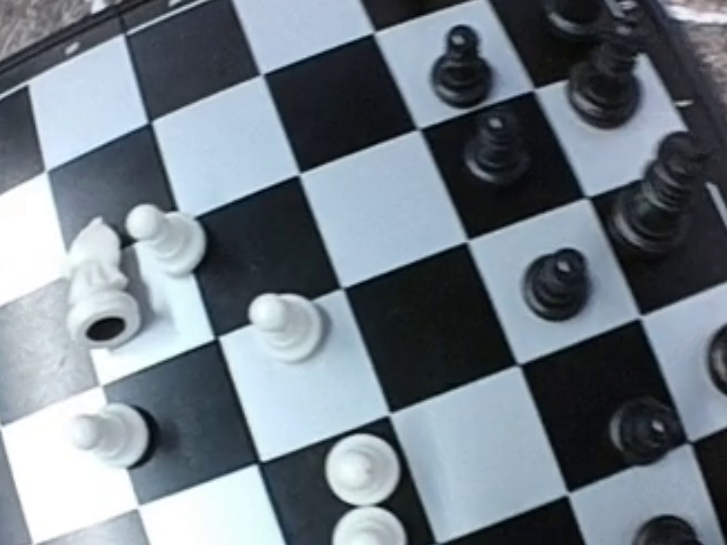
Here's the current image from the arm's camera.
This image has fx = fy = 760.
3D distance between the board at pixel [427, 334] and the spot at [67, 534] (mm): 102
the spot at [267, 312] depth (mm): 159
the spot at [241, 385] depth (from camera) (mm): 176
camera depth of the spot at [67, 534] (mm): 171
